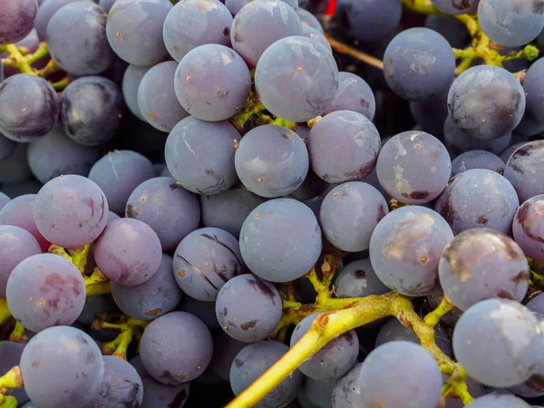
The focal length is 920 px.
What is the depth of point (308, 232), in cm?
18.7
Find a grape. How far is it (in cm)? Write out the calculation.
Position in the image: (498, 342)
Opposite edges: (473, 305), (523, 381)
Span in pixels = √((523 - 473)² + (381 - 305)²) = 91 px
True span ≈ 1.5 cm
Depth = focal length · true span / span in pixels = 920 · 1.5 / 91 = 15.2 cm
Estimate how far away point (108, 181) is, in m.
0.216
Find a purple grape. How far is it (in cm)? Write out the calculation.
Position in the image: (409, 249)
Opposite edges: (401, 293), (418, 206)
Span in pixels = √((418 - 401)² + (293 - 206)²) = 89 px
True span ≈ 1.7 cm
Depth = focal length · true span / span in pixels = 920 · 1.7 / 89 = 17.6 cm
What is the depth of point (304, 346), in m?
0.169
